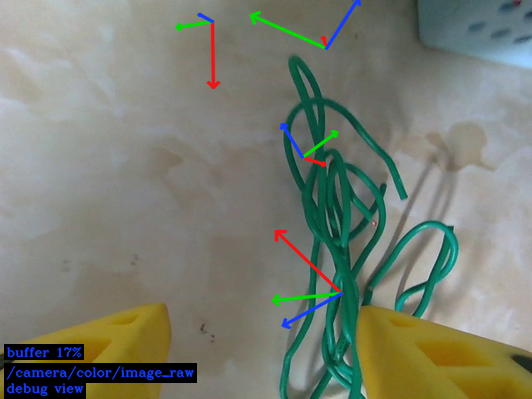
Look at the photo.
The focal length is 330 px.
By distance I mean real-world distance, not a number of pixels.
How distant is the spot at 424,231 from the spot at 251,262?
3.4 inches
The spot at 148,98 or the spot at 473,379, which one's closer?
the spot at 473,379
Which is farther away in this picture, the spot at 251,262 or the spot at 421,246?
the spot at 421,246
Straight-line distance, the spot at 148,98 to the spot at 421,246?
5.5 inches
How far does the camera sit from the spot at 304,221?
5.6 inches
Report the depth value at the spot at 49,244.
4.5 inches
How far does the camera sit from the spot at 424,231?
6.2 inches
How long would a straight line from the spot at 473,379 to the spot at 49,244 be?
5.0 inches
